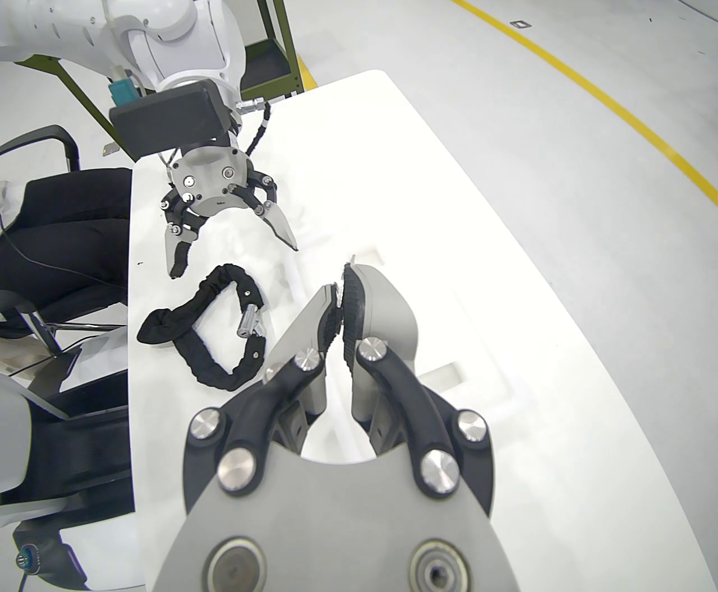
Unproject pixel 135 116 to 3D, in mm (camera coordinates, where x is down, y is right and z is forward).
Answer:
(-107, -133, 161)

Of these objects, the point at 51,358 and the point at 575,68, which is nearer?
the point at 51,358

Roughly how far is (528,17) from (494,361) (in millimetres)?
2714

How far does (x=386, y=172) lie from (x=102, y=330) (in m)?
0.887

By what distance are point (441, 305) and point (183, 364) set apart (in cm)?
36.5

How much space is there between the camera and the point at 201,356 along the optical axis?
1.206 ft

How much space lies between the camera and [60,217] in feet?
1.953

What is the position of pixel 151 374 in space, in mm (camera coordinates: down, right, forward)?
(128, -283, 381)

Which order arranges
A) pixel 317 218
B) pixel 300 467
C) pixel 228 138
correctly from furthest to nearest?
pixel 317 218
pixel 228 138
pixel 300 467

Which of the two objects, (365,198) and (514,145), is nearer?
(365,198)

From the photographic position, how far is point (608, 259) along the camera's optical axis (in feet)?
3.138

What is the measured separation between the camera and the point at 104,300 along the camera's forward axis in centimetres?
62.1

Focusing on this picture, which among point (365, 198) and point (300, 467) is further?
point (365, 198)

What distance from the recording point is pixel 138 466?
1.094 ft

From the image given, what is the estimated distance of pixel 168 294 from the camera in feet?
1.412

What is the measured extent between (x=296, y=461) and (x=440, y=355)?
0.276 metres

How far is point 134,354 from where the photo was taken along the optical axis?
1.304 feet

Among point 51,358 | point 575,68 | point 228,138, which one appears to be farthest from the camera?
point 575,68

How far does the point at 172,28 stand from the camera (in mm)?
234

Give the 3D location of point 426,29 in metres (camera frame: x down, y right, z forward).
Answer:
(-1.791, 0.560, 1.750)

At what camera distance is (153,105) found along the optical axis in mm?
160

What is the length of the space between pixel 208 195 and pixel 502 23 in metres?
2.575

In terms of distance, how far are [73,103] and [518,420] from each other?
10.743ft
